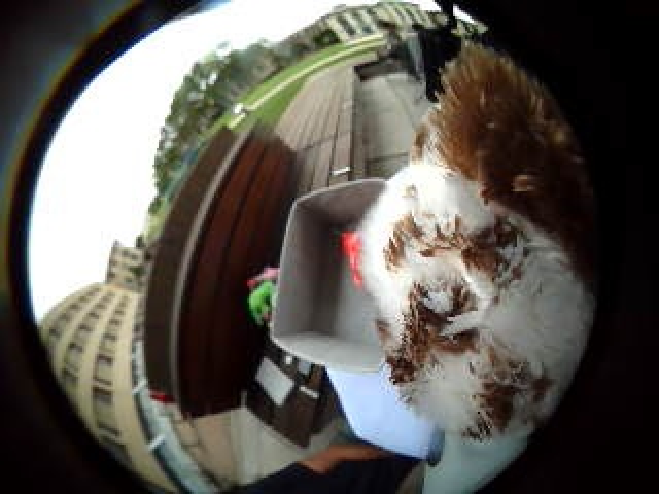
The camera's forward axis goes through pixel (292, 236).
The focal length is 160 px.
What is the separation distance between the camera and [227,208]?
0.987 meters

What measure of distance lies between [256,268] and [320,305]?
0.725 meters

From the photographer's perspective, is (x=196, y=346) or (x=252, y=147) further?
(x=252, y=147)

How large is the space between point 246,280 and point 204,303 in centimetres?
29.9

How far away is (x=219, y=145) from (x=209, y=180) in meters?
0.334

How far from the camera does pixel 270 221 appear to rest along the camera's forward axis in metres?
1.173

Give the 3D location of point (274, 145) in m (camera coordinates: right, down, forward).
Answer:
(-0.153, -0.790, 1.256)

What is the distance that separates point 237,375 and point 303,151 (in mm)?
1857

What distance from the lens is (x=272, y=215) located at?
3.901ft

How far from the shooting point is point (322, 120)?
1.352m

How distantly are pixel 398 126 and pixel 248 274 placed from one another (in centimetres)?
177.8

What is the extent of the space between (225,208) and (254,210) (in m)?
0.205

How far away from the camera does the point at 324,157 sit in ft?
3.653

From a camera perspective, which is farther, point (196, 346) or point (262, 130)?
point (262, 130)

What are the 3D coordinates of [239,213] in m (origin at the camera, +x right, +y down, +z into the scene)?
(-0.354, -0.158, 1.036)

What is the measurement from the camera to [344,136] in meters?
1.078

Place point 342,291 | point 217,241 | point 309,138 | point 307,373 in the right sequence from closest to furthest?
point 342,291 → point 307,373 → point 217,241 → point 309,138

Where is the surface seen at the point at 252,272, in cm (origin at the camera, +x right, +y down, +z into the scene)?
(-27.1, 24.4, 103.9)

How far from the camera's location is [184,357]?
26.89 inches

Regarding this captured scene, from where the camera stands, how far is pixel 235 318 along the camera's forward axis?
924 mm

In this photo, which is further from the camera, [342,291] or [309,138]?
[309,138]

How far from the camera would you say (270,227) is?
45.96 inches

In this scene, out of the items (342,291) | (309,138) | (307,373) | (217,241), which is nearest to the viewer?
(342,291)
